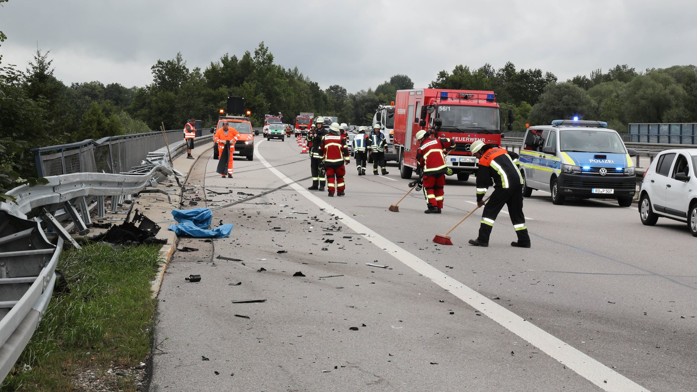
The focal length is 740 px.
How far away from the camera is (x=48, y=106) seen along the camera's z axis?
143 feet

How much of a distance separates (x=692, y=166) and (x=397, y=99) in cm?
1591

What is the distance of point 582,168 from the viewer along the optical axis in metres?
17.8

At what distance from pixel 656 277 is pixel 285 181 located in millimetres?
15605

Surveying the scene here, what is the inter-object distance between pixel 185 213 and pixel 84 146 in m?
2.59

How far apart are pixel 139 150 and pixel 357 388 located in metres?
19.1

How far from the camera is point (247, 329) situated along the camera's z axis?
5891 mm

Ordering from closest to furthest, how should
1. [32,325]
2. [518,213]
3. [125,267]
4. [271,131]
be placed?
[32,325]
[125,267]
[518,213]
[271,131]

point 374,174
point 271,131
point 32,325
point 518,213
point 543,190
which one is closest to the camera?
point 32,325

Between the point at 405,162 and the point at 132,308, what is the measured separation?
19.8m

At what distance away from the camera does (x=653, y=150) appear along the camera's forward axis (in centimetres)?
4319

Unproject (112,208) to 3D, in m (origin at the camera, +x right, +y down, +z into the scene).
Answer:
(-4.21, 0.23, 13.15)

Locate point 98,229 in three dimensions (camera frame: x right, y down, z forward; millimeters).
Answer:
(-3552, 471, 10477)

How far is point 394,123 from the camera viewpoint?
2984 cm

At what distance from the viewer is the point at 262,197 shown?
17.8m

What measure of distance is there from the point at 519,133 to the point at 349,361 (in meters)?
64.9

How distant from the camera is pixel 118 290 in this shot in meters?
6.84

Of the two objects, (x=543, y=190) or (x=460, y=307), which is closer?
(x=460, y=307)

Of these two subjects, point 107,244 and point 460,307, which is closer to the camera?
point 460,307

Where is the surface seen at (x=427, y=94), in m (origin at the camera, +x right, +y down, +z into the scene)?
(2.57, -3.30, 23.95)

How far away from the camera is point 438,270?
8.78m

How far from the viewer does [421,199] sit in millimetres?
18504

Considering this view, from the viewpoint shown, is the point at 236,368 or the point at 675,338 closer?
the point at 236,368
